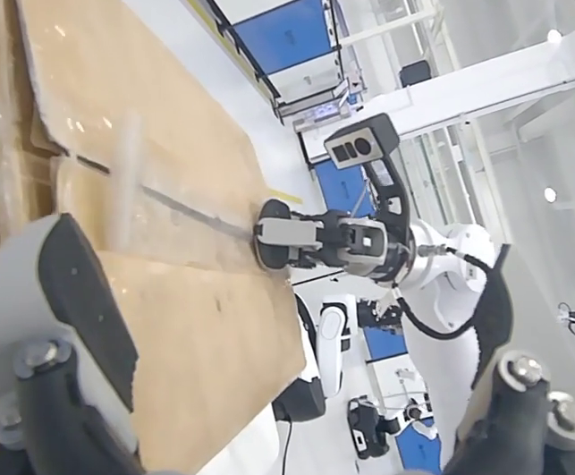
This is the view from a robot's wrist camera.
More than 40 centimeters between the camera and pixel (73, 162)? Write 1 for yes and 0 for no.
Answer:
0
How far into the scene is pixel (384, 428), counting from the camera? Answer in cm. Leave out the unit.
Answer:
460.8
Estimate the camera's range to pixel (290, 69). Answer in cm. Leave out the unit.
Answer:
507.9
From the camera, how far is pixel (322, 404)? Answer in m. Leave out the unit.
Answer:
2.306
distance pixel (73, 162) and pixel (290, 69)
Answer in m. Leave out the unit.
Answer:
5.319
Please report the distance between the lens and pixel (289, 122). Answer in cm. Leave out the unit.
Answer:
646.5
